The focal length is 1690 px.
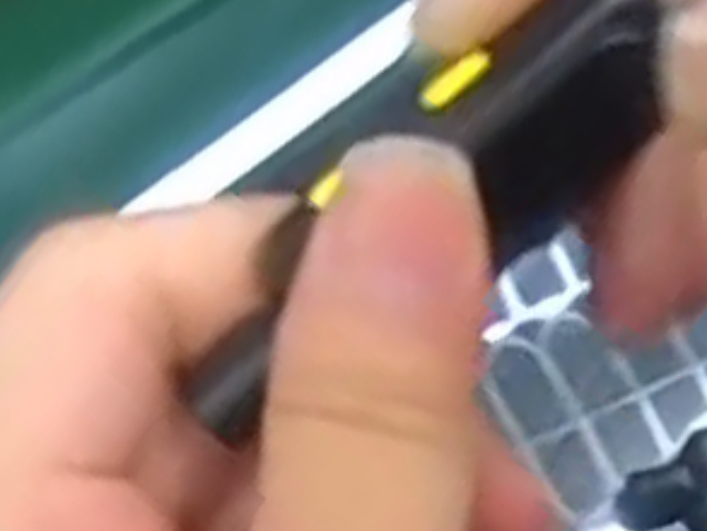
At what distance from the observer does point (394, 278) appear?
146 millimetres

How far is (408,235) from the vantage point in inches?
5.72

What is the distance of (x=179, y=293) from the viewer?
6.11 inches

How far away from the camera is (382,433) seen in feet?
0.459

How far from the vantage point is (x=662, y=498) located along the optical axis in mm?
319

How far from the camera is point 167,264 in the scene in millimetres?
155

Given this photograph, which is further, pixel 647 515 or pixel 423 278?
pixel 647 515

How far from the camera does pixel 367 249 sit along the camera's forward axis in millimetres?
145

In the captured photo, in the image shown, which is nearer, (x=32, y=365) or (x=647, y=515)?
(x=32, y=365)

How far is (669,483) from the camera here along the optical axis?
31.9 cm

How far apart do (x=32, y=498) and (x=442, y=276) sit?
3.9 cm

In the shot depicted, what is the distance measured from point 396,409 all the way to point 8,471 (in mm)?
32

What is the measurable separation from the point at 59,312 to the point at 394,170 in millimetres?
31

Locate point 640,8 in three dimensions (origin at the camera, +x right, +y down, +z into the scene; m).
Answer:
(0.026, -0.024, 0.154)

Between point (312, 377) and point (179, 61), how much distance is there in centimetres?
24.8

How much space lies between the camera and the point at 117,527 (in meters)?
0.145

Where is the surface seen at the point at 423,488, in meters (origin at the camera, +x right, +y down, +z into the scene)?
(0.006, 0.018, 0.138)

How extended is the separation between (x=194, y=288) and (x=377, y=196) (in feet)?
0.070

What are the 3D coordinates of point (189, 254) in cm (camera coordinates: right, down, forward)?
(-1.5, -0.1, 15.7)
